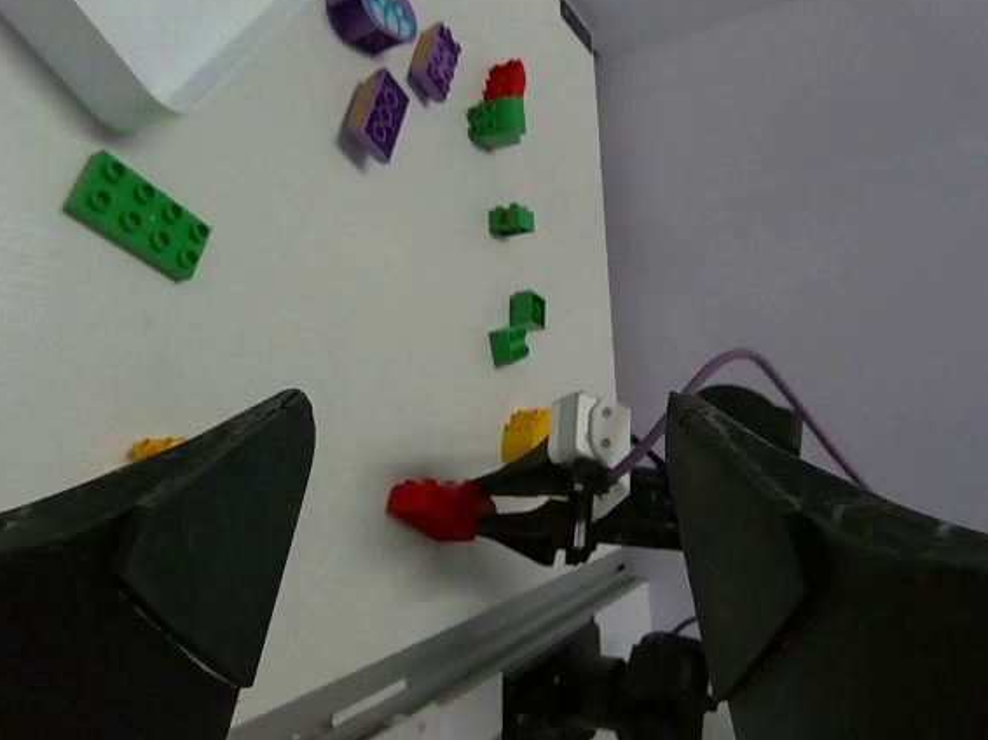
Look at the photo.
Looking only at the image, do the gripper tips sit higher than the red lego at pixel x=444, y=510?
Yes.
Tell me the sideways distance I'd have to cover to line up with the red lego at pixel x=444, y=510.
4.2 centimetres left.
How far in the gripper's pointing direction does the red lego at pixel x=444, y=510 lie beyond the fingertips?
About 12.3 centimetres.
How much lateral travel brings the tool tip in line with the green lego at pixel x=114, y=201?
17.4 centimetres left.
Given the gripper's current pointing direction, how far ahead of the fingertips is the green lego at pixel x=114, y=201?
About 15.5 centimetres.
